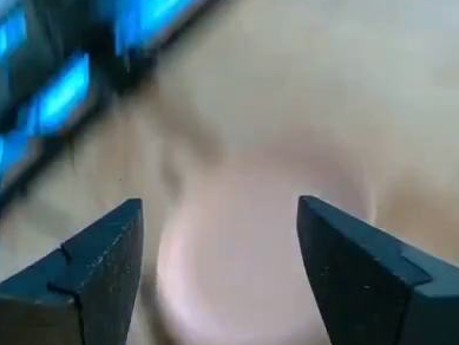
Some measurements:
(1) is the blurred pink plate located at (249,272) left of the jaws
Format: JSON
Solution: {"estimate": false}
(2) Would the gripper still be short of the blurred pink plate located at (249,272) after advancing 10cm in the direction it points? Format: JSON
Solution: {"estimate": true}
